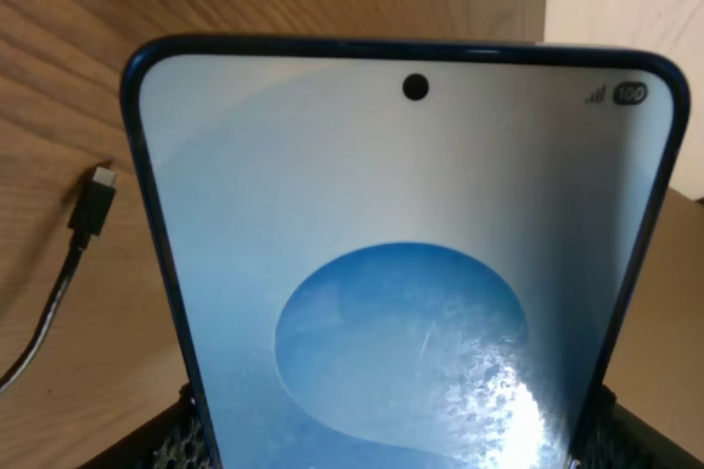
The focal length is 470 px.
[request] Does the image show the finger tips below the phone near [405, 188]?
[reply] yes
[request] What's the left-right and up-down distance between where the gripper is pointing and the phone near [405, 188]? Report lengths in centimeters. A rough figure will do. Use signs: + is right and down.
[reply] 0, -5
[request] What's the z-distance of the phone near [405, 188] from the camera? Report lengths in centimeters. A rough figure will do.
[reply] 7
